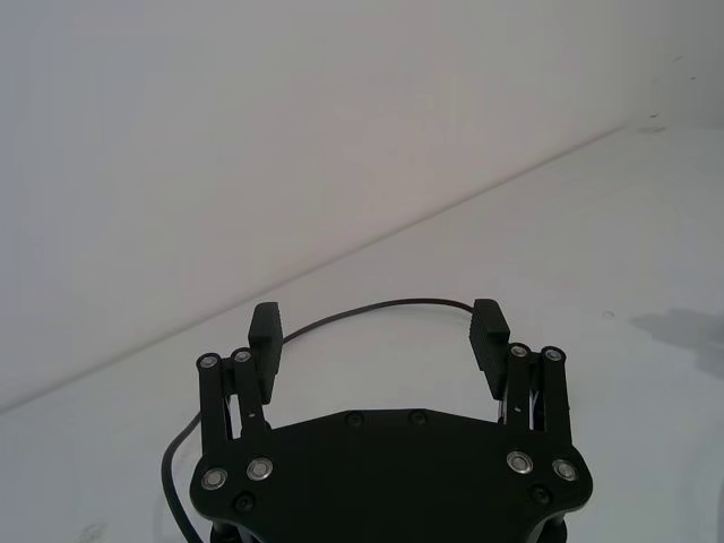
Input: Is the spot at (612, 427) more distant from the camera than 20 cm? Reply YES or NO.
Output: YES
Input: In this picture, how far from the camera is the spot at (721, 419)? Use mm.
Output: 258
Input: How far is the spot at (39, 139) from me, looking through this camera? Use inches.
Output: 13.7
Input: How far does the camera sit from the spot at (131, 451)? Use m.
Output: 0.349
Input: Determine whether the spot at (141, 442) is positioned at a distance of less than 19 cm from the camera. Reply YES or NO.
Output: NO
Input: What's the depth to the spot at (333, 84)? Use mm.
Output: 464
